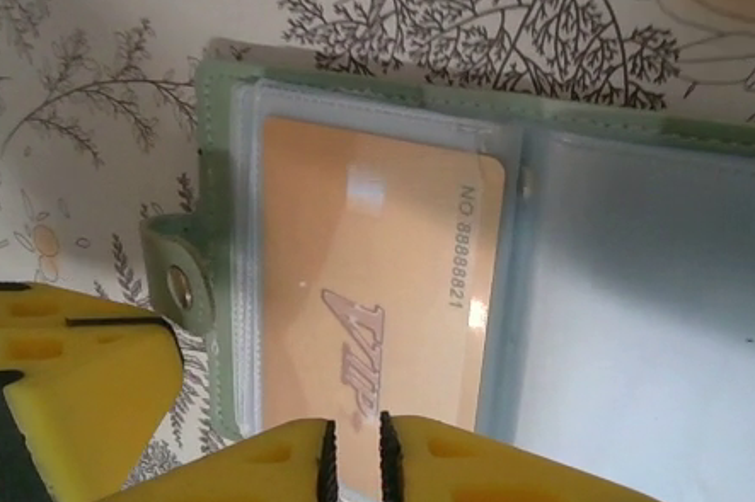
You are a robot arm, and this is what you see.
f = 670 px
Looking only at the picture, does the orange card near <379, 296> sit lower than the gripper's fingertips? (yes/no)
No.
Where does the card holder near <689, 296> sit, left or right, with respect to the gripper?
right
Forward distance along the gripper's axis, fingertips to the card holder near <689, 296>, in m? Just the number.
0.022
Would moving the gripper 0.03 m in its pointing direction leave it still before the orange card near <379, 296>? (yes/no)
Yes.
